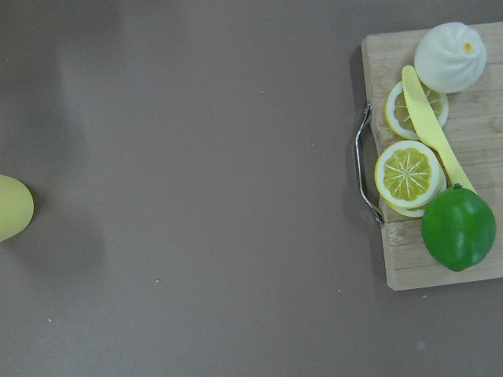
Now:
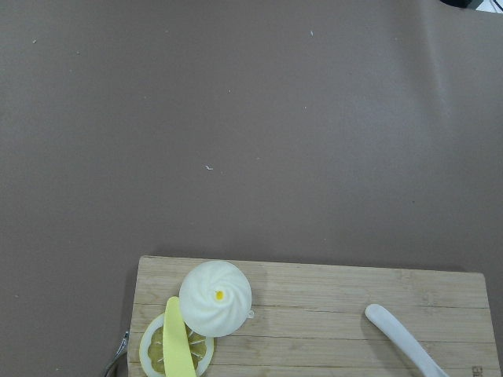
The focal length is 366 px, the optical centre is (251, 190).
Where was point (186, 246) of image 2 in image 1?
[397, 24]
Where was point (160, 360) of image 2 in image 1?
[406, 119]
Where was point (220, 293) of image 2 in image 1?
[468, 45]
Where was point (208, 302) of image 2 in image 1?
[459, 55]
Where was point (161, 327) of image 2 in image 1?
[401, 92]
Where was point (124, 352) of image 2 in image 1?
[367, 121]
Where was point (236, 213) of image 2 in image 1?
out of view
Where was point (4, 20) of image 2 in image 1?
out of view
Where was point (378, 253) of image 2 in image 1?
out of view
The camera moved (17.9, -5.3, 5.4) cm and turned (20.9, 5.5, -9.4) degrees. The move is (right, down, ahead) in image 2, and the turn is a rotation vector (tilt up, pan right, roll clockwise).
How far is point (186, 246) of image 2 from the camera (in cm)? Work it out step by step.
Match in image 1: (397, 24)
Lens distortion: small
Without the rotation = (397, 24) rotated by (-20.9, -5.5, 9.4) degrees = (360, 190)
Disparity in x = 360 − 186 = 174 px
Pixels from centre = 360 − 251 = 109 px
Depth = (focal length × move right − pixels from centre × move ahead) ÷ disparity = (366 × 17.9 − 109 × 5.4) ÷ 174 = (6551.4 − 588.6) ÷ 174 = 5962.8 ÷ 174 = 34.3 cm
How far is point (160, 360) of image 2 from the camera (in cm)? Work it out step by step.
Match in image 1: (406, 119)
Lens distortion: small
Without the rotation = (406, 119) rotated by (-20.9, -5.5, 9.4) degrees = (365, 277)
Disparity in x = 365 − 160 = 205 px
Pixels from centre = 365 − 251 = 114 px
Depth = (focal length × move right − pixels from centre × move ahead) ÷ disparity = (366 × 17.9 − 114 × 5.4) ÷ 205 = (6551.4 − 615.6) ÷ 205 = 5935.8 ÷ 205 = 29.0 cm
